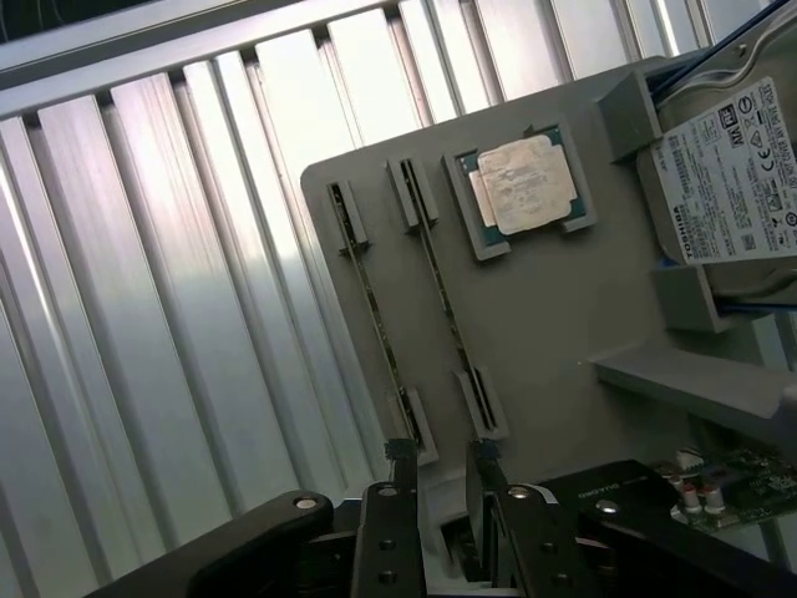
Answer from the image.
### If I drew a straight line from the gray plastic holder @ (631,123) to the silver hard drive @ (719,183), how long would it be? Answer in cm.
5.5

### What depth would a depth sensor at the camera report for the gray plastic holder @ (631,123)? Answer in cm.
23.3

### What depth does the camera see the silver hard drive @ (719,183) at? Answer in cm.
19.7

